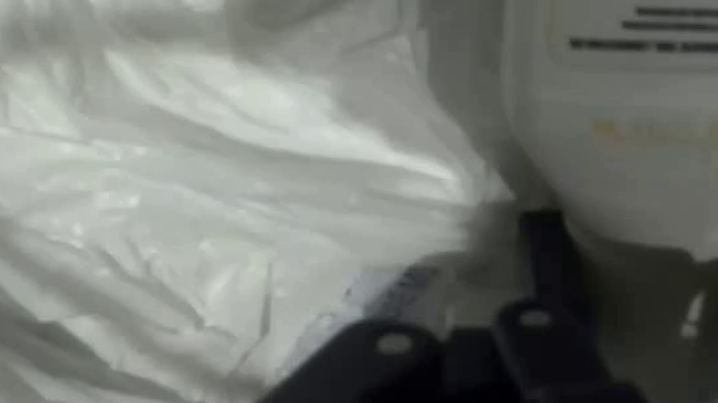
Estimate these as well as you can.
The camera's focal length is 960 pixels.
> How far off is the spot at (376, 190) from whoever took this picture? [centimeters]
Roughly 16.8cm from the viewpoint.
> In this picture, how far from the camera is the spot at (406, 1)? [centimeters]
The depth is 15.7cm.
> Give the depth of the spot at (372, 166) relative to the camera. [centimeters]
Around 16.6cm.
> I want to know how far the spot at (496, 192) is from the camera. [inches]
6.5in or so.
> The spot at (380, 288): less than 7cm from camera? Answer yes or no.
No
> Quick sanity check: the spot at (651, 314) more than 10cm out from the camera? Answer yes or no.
Yes
